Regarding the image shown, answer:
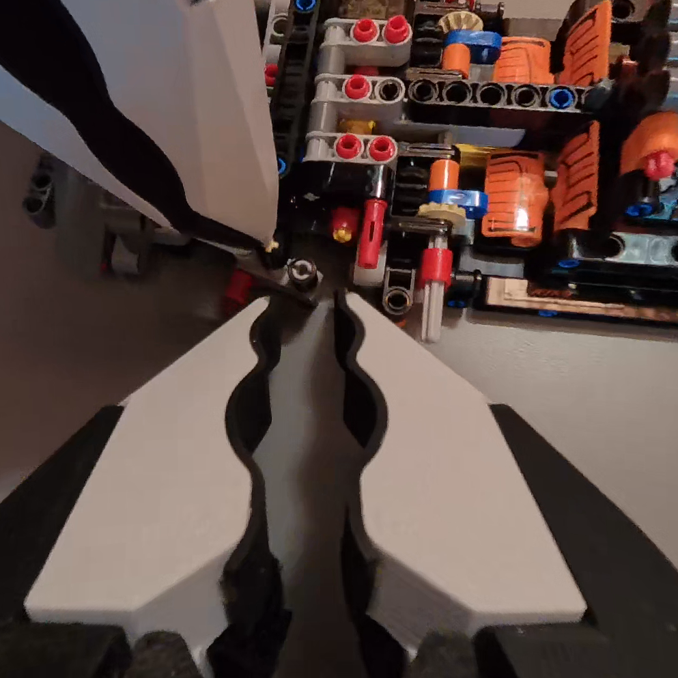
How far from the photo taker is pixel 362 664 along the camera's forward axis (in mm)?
134

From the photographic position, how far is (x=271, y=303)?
126mm

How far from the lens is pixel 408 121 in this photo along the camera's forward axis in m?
0.14

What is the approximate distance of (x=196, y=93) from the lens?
82mm

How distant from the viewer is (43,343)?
0.16 meters

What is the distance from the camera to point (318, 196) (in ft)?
0.47

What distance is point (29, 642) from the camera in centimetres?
5.7

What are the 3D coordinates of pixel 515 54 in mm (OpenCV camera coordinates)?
(46, -76, 151)

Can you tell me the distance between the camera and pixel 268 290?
0.16 m

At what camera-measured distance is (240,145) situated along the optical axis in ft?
0.32
